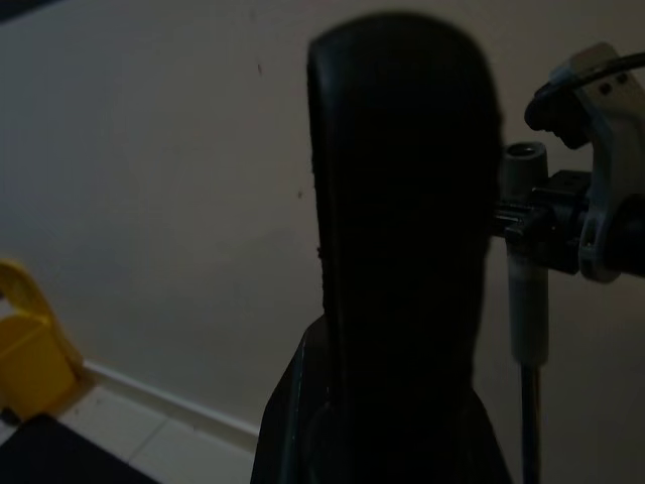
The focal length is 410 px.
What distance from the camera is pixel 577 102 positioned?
0.189 m

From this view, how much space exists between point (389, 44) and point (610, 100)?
0.598ft

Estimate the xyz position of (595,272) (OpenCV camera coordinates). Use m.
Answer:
(0.132, 0.016, 0.201)

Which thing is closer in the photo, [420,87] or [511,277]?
[420,87]

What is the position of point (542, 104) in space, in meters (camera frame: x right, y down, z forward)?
(0.107, -0.068, 0.203)

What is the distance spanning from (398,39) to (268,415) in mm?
71

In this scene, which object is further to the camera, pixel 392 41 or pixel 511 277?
pixel 511 277

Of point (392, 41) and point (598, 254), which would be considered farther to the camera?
point (598, 254)

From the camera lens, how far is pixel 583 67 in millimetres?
185

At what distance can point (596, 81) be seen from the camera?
0.185 m

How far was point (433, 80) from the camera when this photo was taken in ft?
0.164

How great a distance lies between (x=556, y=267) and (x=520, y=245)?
0.074ft

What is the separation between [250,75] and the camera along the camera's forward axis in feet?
1.674

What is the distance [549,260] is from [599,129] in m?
0.071

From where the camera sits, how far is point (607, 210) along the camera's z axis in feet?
0.627

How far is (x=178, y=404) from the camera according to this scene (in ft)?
3.358

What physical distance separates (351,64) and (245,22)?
19.85 inches

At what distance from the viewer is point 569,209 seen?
209 mm

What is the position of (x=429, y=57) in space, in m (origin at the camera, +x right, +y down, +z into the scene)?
(0.013, -0.022, 0.050)

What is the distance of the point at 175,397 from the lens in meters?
1.026

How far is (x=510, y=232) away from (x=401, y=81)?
0.195 meters
